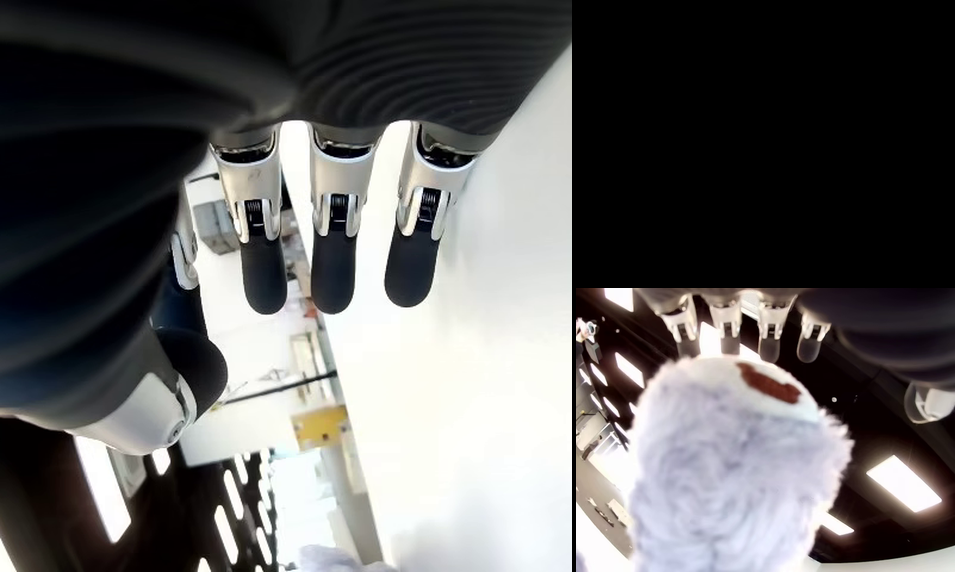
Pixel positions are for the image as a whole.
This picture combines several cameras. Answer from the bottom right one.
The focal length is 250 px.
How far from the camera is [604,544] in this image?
1.102ft
